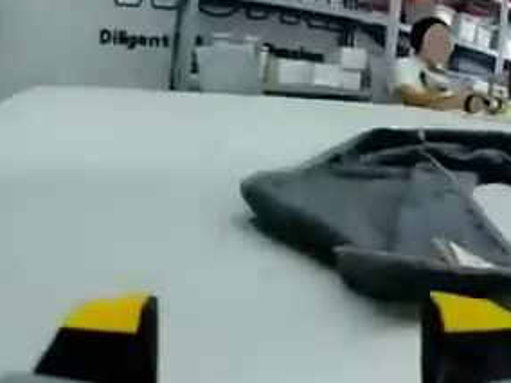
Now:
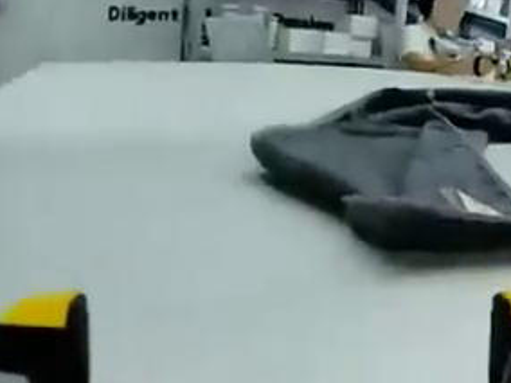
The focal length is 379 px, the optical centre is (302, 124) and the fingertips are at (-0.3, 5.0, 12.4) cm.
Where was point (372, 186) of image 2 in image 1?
[363, 237]
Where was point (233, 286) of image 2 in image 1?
[223, 337]
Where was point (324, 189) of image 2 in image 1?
[315, 238]
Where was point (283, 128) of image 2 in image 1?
[274, 173]
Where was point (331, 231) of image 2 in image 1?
[322, 279]
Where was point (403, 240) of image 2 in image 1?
[395, 291]
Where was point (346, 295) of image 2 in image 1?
[335, 344]
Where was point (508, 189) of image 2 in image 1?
[497, 234]
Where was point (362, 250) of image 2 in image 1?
[353, 300]
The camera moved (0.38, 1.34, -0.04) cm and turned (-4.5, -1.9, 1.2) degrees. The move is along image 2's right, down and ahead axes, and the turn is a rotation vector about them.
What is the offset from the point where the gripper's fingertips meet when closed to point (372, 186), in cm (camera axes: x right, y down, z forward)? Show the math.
In image 1: (363, 237)
Lens distortion: too large to triangulate
Depth: about 27.6 cm
Right of the camera = (x - centre x) * depth / focal length = (372 - 302) * 27.6 / 379 = 5.1 cm
Down from the camera = (y - centre y) * depth / focal length = (186 - 124) * 27.6 / 379 = 4.5 cm
From the fingertips = (right, down, depth) - fingertips = (5.1, 4.5, 27.6) - (-0.3, 5.0, 12.4) = (5.4, -0.5, 15.2) cm
Between the fingers? no
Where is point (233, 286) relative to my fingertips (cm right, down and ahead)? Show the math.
In image 1: (223, 337)
Lens distortion: too large to triangulate
Depth: about 19.2 cm
Right of the camera: about -3.8 cm
Down from the camera: about 8.9 cm
From the fingertips = (right, down, depth) - fingertips = (-3.8, 8.9, 19.2) - (-0.3, 5.0, 12.4) = (-3.5, 3.9, 6.8) cm
Between the fingers? no
